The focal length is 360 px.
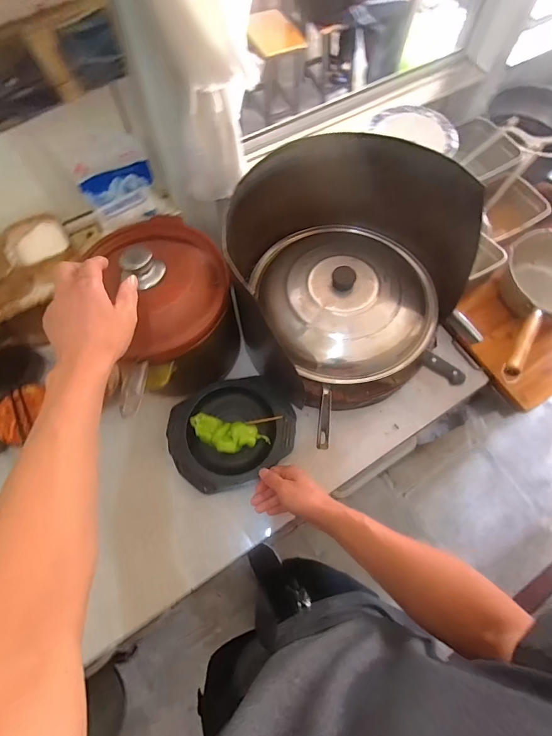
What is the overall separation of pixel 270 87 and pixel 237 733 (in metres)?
2.627

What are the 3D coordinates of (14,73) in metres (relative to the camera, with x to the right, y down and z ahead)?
(-0.229, -0.258, 0.316)

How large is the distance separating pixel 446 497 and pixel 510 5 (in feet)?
4.697

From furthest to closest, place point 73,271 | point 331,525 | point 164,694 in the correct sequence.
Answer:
point 164,694 → point 331,525 → point 73,271

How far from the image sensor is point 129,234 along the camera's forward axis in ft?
1.891

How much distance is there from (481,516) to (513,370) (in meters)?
1.045

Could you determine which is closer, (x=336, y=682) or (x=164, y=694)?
(x=336, y=682)

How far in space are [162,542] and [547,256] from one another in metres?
0.973

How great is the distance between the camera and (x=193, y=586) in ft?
1.932

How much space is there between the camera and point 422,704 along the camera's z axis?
23.9cm

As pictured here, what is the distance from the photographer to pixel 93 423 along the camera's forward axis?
0.342m

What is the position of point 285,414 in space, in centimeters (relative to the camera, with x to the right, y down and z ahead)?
(1.8, 8.3, 65.1)

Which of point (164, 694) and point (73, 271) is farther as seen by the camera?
point (164, 694)

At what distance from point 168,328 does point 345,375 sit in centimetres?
32.1

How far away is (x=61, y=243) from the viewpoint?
0.547 m

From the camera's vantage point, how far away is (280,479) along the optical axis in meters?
0.554

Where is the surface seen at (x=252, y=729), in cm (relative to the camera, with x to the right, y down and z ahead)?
(-1.8, 27.6, 27.5)

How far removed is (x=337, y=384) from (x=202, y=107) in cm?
44.3

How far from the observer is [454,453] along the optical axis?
4.696 feet

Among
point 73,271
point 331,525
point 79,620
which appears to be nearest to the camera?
point 79,620

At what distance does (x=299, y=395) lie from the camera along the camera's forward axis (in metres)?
0.674

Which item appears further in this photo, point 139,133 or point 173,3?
point 139,133

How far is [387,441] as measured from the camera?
696 mm
